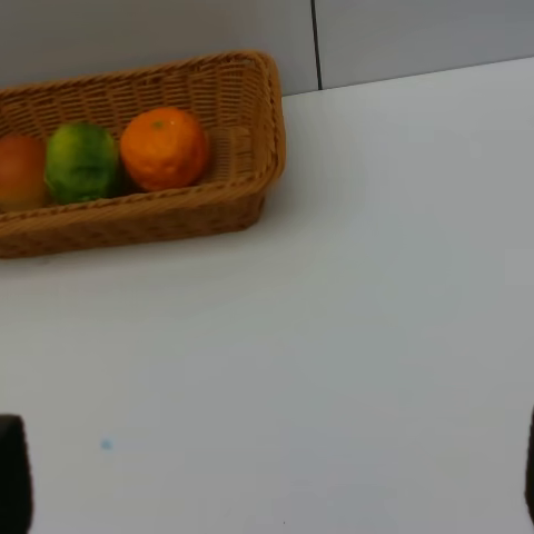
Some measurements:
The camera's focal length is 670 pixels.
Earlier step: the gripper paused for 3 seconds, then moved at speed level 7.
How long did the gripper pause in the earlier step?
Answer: 3 seconds
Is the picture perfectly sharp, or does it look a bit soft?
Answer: The picture looks a bit soft, with little fine detail.
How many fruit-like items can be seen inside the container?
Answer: Three
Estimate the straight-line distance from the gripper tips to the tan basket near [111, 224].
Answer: The tan basket near [111, 224] is located 16.3 inches from the end effector's fingertips.
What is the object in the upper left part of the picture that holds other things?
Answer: It is a brown woven wicker basket.
